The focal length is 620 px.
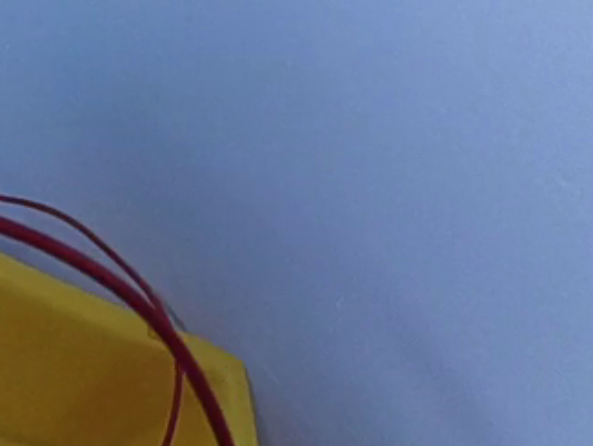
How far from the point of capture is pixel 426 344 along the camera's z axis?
0.564 feet

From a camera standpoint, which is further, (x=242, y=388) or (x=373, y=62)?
(x=242, y=388)

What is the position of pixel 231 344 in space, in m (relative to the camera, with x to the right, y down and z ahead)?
(-0.020, 0.039, 0.194)

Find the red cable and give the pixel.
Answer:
[166, 332]

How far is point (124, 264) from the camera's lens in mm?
200

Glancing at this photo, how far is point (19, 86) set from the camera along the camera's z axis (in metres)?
0.199

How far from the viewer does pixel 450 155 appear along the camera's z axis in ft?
0.516

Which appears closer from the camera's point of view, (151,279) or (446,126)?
(446,126)

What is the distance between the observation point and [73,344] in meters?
0.158

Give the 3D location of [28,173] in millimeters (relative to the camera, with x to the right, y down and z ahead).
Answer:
(-96, -17, 207)

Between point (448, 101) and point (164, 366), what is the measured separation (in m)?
0.106

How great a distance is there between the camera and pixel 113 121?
18.9 centimetres

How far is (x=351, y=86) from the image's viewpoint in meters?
0.161

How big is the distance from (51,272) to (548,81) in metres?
0.174

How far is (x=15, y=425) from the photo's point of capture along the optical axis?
178 mm

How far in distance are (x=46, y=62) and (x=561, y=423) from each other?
0.651 feet

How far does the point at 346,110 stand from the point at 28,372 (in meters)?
0.115
